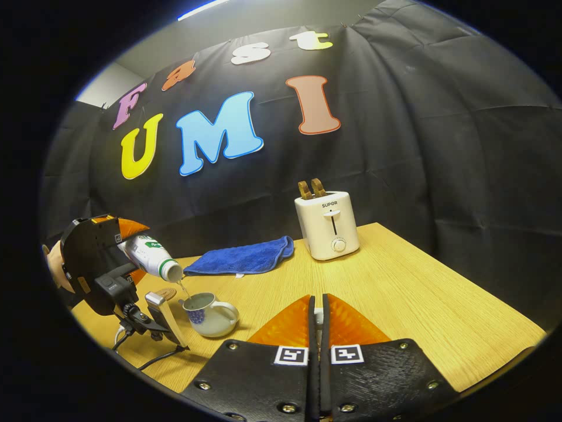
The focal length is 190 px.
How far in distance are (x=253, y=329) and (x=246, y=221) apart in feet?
1.62

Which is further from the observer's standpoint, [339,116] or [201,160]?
[201,160]

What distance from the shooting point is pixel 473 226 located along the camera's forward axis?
0.961 ft

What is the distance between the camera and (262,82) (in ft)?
2.01

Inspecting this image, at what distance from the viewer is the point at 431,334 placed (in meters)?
0.11

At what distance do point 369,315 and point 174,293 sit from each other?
459 mm

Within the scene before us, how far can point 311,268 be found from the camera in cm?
40.7

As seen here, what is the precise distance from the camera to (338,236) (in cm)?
40.2

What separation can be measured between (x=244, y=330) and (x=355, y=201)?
58.9cm

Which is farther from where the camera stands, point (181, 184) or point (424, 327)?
point (181, 184)

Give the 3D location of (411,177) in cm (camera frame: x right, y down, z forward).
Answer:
(41.5, -12.8, 48.6)

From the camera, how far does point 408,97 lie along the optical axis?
42.1 centimetres

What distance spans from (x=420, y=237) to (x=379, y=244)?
21.8cm

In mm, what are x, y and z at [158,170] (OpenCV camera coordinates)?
(-557, -203, 691)

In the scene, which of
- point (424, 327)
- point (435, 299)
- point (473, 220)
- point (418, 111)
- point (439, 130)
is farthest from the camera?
point (418, 111)

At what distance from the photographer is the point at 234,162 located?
0.66 metres

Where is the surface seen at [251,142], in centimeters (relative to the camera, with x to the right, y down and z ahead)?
(-11.6, -28.4, 64.0)

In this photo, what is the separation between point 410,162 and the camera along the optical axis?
480mm

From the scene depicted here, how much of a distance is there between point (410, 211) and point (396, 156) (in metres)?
0.22

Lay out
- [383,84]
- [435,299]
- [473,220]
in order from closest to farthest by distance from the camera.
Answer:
[435,299] → [473,220] → [383,84]

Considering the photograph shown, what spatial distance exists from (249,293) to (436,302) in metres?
0.33

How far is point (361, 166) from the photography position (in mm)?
629

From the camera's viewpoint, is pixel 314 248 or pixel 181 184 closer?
pixel 314 248
